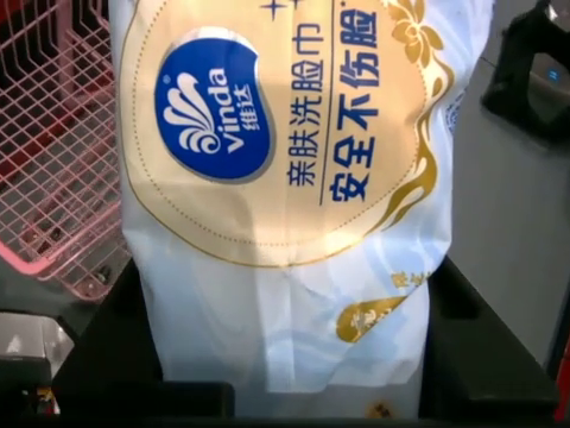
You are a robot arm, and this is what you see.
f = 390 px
The camera's distance to the point at (x=556, y=193) comes out to 1.78 meters.
The point at (x=523, y=306) lies at roughly 1.60 meters from the camera.
Of the point at (x=43, y=290) and the point at (x=513, y=99), the one sitting further away is the point at (x=513, y=99).
From the viewpoint of this photo, the point at (x=524, y=297) is 1.61 meters away.
